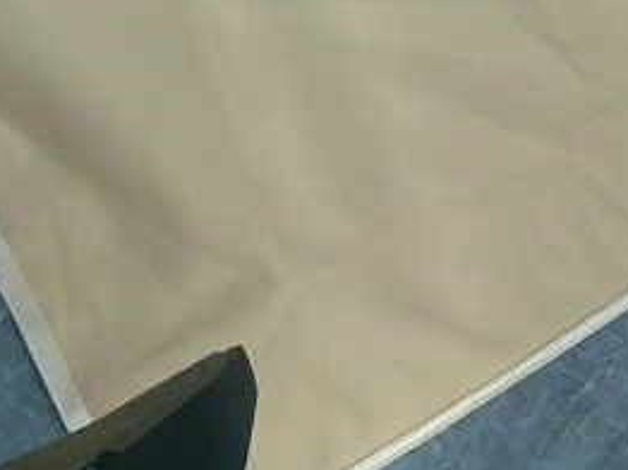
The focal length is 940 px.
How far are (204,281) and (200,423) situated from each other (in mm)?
219

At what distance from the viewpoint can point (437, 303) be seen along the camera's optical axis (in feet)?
1.232

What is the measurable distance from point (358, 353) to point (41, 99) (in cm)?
14.1

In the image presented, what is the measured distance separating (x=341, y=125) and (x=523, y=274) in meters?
0.099

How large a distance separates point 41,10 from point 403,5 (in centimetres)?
13.3

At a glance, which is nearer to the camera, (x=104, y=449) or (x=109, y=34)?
(x=104, y=449)

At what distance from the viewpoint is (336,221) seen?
1.193 ft

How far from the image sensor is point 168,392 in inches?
5.00

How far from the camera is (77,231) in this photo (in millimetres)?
333

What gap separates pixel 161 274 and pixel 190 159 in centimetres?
4.2

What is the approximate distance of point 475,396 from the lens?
0.378m

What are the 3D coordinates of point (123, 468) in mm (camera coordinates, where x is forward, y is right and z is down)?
(104, -19, 25)

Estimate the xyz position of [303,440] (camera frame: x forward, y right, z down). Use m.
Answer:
(0.354, -0.003, 0.076)

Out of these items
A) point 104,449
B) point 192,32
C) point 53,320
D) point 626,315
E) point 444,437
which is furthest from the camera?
point 626,315

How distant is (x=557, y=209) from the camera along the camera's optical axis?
1.303ft

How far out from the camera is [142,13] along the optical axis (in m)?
0.344

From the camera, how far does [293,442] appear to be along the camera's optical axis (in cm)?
35.2

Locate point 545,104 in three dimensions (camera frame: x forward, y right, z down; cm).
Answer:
(39.9, 10.0, -5.7)

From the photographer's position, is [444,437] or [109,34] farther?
[444,437]

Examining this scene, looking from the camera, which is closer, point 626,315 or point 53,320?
point 53,320

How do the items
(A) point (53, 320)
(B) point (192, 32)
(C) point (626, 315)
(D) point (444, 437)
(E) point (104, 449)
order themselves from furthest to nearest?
(C) point (626, 315) → (D) point (444, 437) → (B) point (192, 32) → (A) point (53, 320) → (E) point (104, 449)

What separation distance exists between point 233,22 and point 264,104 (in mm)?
31

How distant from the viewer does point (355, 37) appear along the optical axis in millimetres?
370
